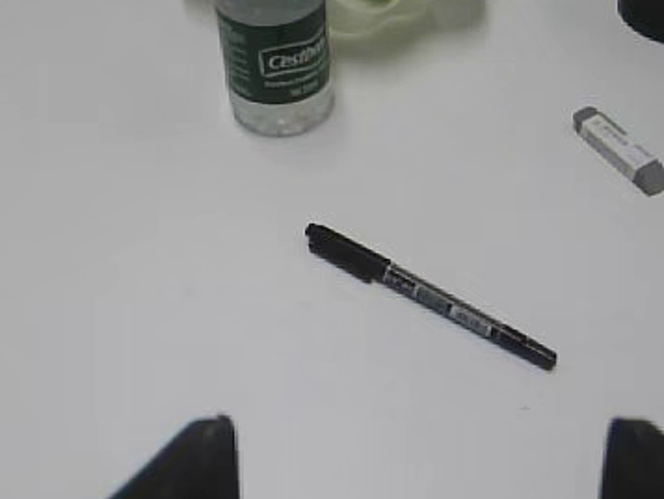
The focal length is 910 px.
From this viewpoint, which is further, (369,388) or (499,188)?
(499,188)

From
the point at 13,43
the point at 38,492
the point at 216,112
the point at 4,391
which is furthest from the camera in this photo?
the point at 13,43

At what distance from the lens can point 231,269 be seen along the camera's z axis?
45.8 centimetres

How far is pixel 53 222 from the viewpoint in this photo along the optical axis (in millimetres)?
481

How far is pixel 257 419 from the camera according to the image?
0.40 m

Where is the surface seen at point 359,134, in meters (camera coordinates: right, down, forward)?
(0.016, -0.065, 0.518)

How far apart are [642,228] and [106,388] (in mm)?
276

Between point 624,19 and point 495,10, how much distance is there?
8.3cm

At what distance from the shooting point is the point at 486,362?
1.372 ft

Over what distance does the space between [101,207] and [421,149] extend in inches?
6.86

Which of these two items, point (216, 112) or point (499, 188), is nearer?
point (499, 188)

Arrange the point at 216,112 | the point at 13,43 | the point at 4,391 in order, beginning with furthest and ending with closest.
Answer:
the point at 13,43 > the point at 216,112 > the point at 4,391

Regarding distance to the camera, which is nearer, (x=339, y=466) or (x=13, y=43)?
(x=339, y=466)

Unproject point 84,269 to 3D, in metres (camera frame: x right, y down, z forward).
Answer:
(-0.121, 0.010, 0.461)

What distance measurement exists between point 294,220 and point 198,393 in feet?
0.36

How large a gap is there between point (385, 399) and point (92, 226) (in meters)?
0.18

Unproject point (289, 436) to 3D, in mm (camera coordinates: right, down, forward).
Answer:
(-18, 81, 398)

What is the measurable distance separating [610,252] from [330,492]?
0.622 feet

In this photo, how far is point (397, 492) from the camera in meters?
0.38

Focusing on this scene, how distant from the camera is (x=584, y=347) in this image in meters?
0.42

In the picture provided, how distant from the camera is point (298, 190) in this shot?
491 mm

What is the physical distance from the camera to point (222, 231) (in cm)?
47.4

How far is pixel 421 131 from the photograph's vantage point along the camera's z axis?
51.9 cm
